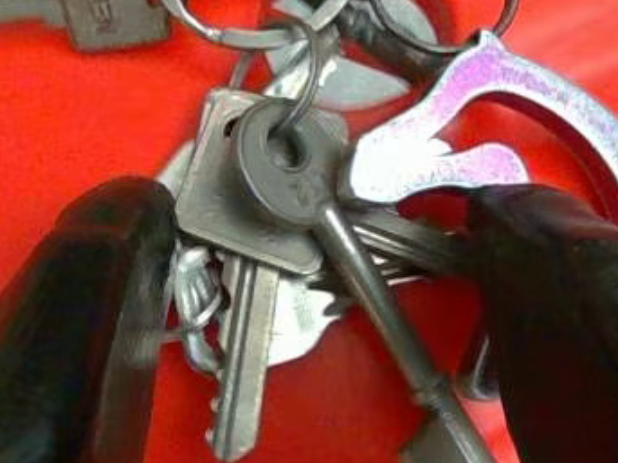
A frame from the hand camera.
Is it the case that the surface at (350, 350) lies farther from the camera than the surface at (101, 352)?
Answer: Yes.
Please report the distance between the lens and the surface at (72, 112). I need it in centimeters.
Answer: 10.9 cm.
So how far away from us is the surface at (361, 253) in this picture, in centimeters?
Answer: 10.0 cm.
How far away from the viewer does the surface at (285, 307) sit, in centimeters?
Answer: 10.5 cm.
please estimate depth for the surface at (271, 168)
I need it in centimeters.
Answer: 9.6 cm.
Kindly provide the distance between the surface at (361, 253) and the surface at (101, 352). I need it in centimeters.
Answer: 4.3 cm.
